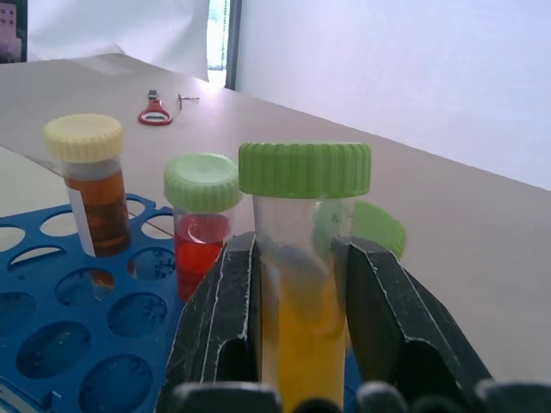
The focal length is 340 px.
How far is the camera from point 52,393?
12.6 cm

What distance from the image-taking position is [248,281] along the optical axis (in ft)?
0.231

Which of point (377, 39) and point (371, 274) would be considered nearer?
point (371, 274)

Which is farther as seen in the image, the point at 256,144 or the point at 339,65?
the point at 339,65

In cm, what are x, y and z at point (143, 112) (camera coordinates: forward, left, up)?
(48.9, 18.4, 13.6)

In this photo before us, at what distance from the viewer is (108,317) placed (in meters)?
0.159

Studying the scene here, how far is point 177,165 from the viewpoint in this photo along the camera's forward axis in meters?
0.158

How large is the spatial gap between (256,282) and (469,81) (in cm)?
79.8

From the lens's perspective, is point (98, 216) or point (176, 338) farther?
point (98, 216)

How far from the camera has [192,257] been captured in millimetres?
166

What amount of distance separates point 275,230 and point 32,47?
1.068 metres

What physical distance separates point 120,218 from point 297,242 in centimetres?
14.1

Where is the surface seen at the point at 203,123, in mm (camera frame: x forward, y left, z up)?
(501, 99, 122)

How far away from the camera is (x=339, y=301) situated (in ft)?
0.294

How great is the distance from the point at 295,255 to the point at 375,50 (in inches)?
32.09

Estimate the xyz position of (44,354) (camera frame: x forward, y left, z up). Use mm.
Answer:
(146, 98, -64)

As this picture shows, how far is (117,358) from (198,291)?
10.0 centimetres

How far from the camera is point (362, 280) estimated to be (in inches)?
3.16

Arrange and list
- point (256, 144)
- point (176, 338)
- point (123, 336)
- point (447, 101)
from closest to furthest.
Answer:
point (176, 338) < point (256, 144) < point (123, 336) < point (447, 101)

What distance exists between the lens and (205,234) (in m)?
0.162

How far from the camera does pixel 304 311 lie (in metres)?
0.087

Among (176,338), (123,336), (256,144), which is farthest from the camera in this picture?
(123,336)

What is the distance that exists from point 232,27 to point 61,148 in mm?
862
